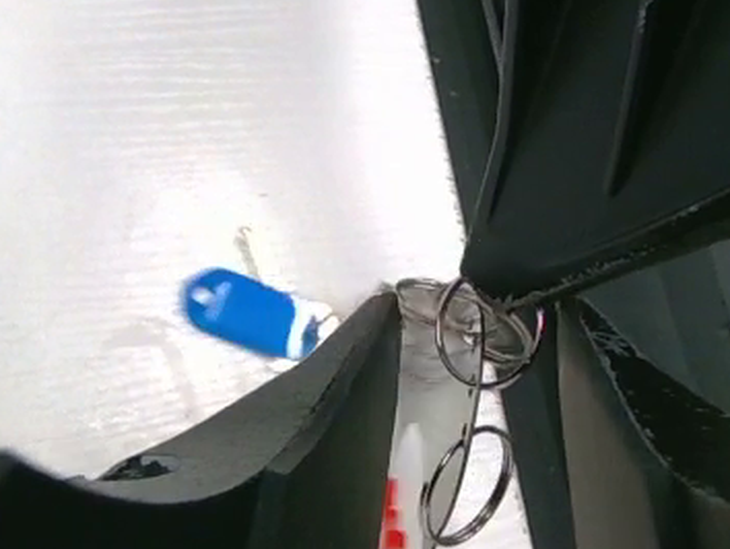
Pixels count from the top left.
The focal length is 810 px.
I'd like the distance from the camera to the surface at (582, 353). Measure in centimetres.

11.4

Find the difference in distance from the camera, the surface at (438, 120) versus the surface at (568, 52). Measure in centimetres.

20.0

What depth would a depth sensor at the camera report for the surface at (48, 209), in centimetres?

28.5

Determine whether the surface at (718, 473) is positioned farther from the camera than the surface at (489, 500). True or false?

false

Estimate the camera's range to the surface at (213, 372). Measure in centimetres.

27.6

